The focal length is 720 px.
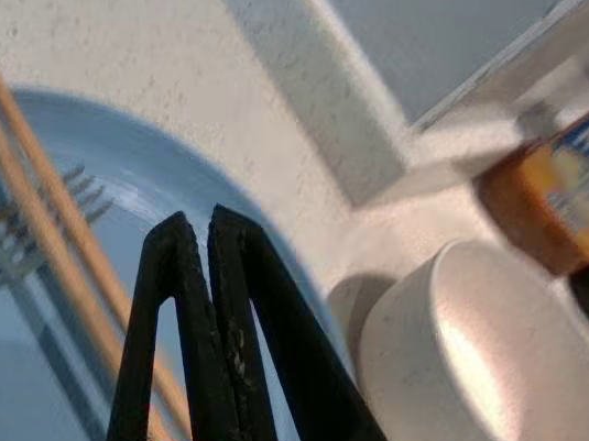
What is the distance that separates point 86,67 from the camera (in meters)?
0.352

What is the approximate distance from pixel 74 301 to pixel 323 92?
220 millimetres

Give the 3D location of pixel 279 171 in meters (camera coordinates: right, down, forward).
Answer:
(-0.011, -0.026, 0.398)

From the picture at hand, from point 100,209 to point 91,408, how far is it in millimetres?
89

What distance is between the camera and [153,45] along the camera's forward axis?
0.396 meters

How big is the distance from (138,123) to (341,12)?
157 millimetres

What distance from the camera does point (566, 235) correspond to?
475mm

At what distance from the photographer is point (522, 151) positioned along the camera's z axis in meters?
0.483

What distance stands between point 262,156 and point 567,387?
19.0 cm

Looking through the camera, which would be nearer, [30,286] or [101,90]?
[30,286]

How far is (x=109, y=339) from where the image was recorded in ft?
0.778

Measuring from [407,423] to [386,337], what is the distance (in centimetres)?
3.9

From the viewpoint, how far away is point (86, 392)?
9.58 inches

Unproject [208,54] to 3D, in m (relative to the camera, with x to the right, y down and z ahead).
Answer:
(-0.052, -0.095, 0.419)

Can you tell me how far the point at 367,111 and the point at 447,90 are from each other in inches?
1.71

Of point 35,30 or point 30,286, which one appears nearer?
point 30,286

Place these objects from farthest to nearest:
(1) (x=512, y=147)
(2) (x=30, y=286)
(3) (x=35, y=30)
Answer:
1. (1) (x=512, y=147)
2. (3) (x=35, y=30)
3. (2) (x=30, y=286)

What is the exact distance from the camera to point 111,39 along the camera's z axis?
377 mm

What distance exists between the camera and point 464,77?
404 millimetres

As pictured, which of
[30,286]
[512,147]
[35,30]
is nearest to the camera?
[30,286]

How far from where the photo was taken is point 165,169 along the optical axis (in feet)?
1.024

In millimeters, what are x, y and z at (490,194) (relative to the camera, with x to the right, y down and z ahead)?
(120, -15, 489)

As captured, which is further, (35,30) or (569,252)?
(569,252)
